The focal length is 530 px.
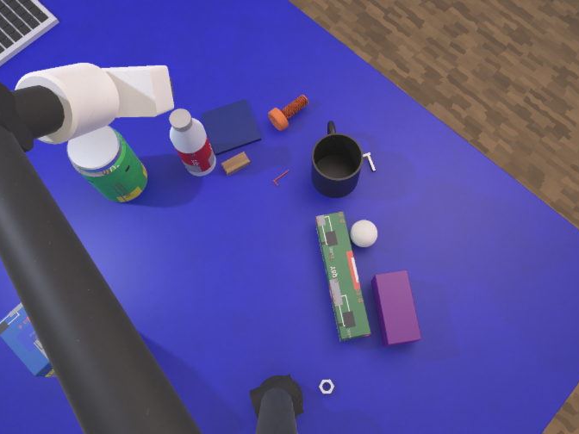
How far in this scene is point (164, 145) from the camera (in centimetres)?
90.9

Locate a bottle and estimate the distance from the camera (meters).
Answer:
[191,143], 0.783 meters

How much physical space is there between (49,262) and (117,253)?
0.602 meters

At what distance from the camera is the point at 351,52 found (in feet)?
3.135

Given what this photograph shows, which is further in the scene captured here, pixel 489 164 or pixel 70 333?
pixel 489 164

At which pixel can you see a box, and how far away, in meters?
(395, 308), 0.760 meters

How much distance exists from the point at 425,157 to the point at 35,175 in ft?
2.230

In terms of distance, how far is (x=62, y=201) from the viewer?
88.3 cm

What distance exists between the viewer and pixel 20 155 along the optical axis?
1.131 feet

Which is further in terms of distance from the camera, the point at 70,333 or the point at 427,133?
the point at 427,133

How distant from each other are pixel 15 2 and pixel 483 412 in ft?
3.466

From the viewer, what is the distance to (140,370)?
0.758 feet

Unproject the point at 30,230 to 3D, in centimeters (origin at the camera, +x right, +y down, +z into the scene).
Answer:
(-13.7, 0.7, 28.7)

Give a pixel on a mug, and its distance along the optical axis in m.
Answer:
(336, 164), 0.885 m

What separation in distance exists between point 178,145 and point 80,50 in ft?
1.120

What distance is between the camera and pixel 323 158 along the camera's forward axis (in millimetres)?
889

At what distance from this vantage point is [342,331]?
77.0 cm

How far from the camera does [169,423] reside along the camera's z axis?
0.701ft

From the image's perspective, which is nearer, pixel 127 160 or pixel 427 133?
pixel 127 160

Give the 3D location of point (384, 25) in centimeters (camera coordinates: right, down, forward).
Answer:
(37.9, -76.2, 208.6)
